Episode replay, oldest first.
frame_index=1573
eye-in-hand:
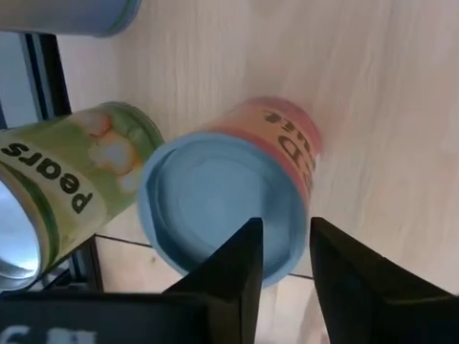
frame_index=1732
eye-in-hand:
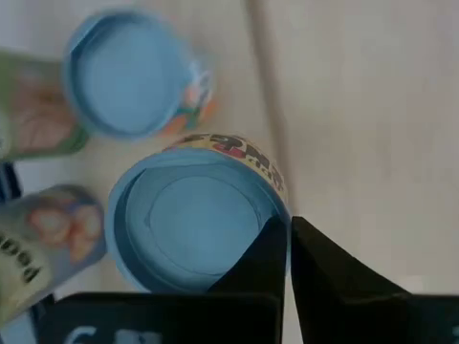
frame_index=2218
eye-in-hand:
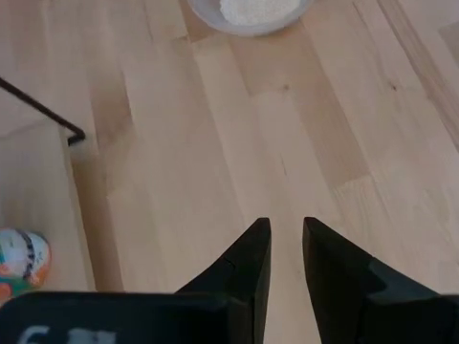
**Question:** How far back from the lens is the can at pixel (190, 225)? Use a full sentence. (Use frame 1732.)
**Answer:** Along the camera's viewing axis, the can at pixel (190, 225) is 120 mm out.

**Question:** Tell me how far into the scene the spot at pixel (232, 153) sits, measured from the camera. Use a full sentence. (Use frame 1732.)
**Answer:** The spot at pixel (232, 153) has a depth from the camera of 103 mm.

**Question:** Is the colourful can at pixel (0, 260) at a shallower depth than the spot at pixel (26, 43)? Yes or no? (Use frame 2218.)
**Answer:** yes

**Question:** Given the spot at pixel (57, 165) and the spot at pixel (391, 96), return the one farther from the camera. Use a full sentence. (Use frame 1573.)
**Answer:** Between the spot at pixel (57, 165) and the spot at pixel (391, 96), the object deeper in the scene is the spot at pixel (391, 96).

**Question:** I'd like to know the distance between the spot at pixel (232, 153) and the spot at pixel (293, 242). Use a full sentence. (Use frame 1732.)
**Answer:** The distance separating the spot at pixel (232, 153) and the spot at pixel (293, 242) is roughly 35 mm.

